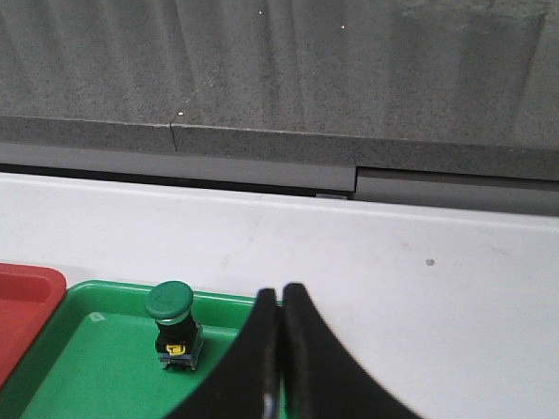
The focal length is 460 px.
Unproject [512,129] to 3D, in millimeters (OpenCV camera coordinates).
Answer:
(255, -88, 509)

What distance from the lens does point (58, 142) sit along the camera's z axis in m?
0.60

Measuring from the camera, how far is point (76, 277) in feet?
1.65

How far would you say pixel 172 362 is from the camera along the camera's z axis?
39.6 centimetres

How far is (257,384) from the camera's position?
73 millimetres

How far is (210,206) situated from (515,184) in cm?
36.0

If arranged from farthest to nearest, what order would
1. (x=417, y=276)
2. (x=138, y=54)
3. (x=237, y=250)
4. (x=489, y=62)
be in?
1. (x=138, y=54)
2. (x=489, y=62)
3. (x=237, y=250)
4. (x=417, y=276)

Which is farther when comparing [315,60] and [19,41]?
[19,41]

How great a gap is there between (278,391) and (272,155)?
0.48 metres

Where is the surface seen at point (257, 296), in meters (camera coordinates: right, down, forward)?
(-0.005, 0.020, 0.105)

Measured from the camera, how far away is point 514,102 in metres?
0.55

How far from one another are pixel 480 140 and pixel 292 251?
234mm

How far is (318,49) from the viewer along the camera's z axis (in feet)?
2.34

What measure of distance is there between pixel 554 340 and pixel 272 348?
426 millimetres

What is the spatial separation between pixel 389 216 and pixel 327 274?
12.0 cm

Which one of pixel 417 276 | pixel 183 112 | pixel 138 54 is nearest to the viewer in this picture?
pixel 417 276

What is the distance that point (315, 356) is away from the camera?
81mm

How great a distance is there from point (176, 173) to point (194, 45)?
0.839ft

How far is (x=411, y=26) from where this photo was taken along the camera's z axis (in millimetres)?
772

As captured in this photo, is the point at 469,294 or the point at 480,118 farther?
the point at 480,118

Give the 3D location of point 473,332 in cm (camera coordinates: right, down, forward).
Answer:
(17.7, 11.2, 43.1)

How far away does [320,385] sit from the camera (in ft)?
0.24

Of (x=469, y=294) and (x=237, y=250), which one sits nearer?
(x=469, y=294)
